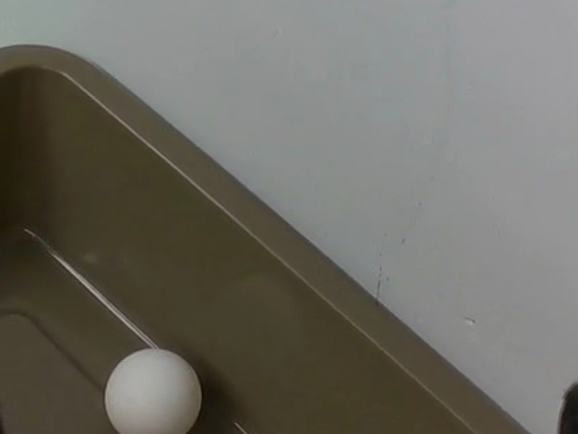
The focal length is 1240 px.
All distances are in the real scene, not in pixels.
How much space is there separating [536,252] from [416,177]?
5.1cm

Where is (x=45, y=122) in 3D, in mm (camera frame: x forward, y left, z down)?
(544, 107, -41)

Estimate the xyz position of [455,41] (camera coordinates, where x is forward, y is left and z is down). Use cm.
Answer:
(40.2, -5.4, -5.7)

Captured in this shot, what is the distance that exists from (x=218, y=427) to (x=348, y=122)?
0.164 metres

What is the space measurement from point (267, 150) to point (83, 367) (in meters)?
0.134

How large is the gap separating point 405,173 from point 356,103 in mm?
31

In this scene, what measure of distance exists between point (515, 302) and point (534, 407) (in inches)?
1.88

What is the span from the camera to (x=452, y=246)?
1.498ft

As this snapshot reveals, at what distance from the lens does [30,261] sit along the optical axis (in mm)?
579

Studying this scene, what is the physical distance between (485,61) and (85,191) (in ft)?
0.724

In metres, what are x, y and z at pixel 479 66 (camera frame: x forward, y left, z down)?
(0.400, -0.061, -0.048)

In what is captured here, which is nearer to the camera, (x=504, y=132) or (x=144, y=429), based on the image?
(x=504, y=132)

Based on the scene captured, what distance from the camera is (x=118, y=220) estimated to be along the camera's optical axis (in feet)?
1.786

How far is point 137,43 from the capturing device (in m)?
0.520

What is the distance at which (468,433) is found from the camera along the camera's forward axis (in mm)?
464

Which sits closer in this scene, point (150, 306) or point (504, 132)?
point (504, 132)

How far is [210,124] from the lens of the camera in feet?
1.697

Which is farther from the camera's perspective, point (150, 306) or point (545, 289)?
point (150, 306)

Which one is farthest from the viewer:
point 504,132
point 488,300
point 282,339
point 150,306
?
point 150,306

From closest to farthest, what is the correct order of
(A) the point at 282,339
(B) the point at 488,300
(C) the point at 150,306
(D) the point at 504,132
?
(D) the point at 504,132 < (B) the point at 488,300 < (A) the point at 282,339 < (C) the point at 150,306

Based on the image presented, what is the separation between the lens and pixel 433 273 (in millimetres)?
472

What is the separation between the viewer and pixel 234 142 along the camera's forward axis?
513 mm

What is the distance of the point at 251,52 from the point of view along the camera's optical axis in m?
0.474
